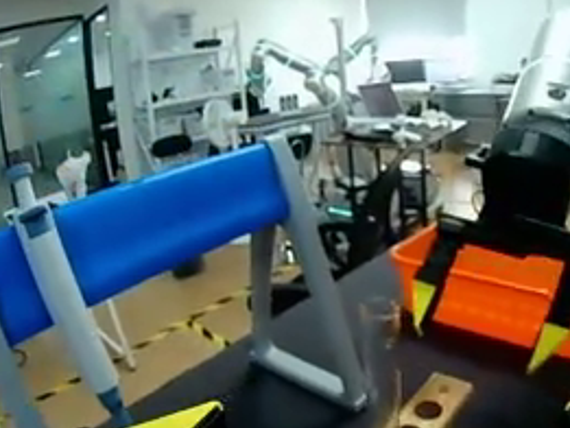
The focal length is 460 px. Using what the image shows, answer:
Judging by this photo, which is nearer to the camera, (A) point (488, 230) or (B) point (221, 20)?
(A) point (488, 230)

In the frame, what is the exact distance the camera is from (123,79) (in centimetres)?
464.9

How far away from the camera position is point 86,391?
1778 mm

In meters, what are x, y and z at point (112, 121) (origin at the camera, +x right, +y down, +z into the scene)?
(-2.280, -1.195, 5.672)

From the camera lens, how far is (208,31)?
4942mm

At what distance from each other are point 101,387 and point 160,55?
15.281 ft

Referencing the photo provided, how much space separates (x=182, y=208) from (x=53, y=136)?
19.098 feet

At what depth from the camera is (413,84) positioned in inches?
222.35

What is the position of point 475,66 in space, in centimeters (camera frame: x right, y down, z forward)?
(222.1, -183.2, 508.8)

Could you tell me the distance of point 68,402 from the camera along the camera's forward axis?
170.5 centimetres

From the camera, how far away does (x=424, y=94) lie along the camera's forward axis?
541.9 cm

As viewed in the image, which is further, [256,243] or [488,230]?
[256,243]

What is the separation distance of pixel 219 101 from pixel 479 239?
116.77 inches

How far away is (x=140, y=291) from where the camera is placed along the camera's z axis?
267.2 centimetres

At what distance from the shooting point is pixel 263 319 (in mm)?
524

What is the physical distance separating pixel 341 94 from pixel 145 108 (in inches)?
93.94

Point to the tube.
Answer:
(389, 374)

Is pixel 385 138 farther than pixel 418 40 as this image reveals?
No
